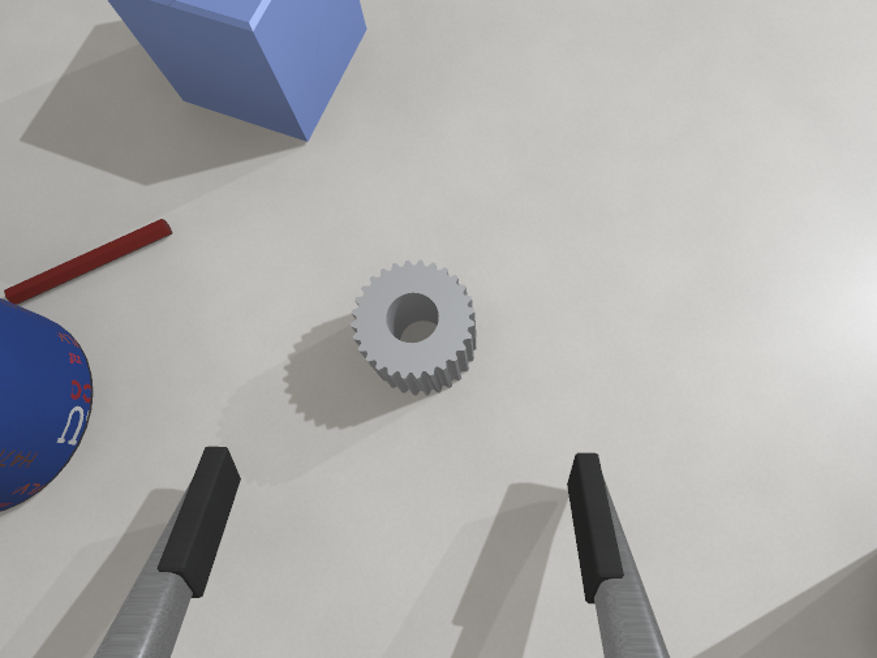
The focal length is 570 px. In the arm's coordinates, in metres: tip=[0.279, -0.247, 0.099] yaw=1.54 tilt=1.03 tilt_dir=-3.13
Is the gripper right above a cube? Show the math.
Cube: pixel (250, 54)
Spot straight below the gripper: (410, 468)
Gap right in the image ≈ -0.037 m
Gap up in the image ≈ 0.094 m
Image right, in the arm's axes = (cos(yaw), sin(yaw)) = (cos(1.54), sin(1.54)) = (0.031, 1.000)
Image up, in the arm's axes = (-sin(yaw), cos(yaw)) = (-1.000, 0.031)
Move = gap right · image right + gap up · image up = -0.037 · (0.031, 1.000) + 0.094 · (-1.000, 0.031) = (-0.095, -0.034) m
Target = tip + move = (0.279, -0.247) + (-0.095, -0.034) = (0.184, -0.281) m
Distance to move = √((-0.095)² + (-0.034)²) = 0.101 m
Lined up (within 0.02 m)? 0.101 ≥ 0.02, so no
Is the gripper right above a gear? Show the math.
Gear: pixel (405, 308)
Spot straight below the gripper: (410, 468)
Gap right in the image ≈ 0.000 m
Gap up in the image ≈ 0.037 m
Image right, in the arm's axes = (cos(yaw), sin(yaw)) = (cos(1.54), sin(1.54)) = (0.031, 1.000)
Image up, in the arm's axes = (-sin(yaw), cos(yaw)) = (-1.000, 0.031)
Move = gap right · image right + gap up · image up = 0.000 · (0.031, 1.000) + 0.037 · (-1.000, 0.031) = (-0.037, 0.001) m
Target = tip + move = (0.279, -0.247) + (-0.037, 0.001) = (0.242, -0.246) m
Distance to move = √((-0.037)² + 0.001²) = 0.037 m
Lined up (within 0.02 m)? 0.037 ≥ 0.02, so no
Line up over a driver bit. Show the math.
Driver bit: pixel (87, 262)
Spot straight below the gripper: (410, 468)
Gap right in the image ≈ -0.090 m
Gap up in the image ≈ 0.053 m
Image right, in the arm's axes = (cos(yaw), sin(yaw)) = (cos(1.54), sin(1.54)) = (0.031, 1.000)
Image up, in the arm's axes = (-sin(yaw), cos(yaw)) = (-1.000, 0.031)
Move = gap right · image right + gap up · image up = -0.090 · (0.031, 1.000) + 0.053 · (-1.000, 0.031) = (-0.056, -0.088) m
Target = tip + move = (0.279, -0.247) + (-0.056, -0.088) = (0.223, -0.335) m
Distance to move = √((-0.056)² + (-0.088)²) = 0.104 m
Lined up to begin with (within 0.02 m)? 0.104 ≥ 0.02, so no
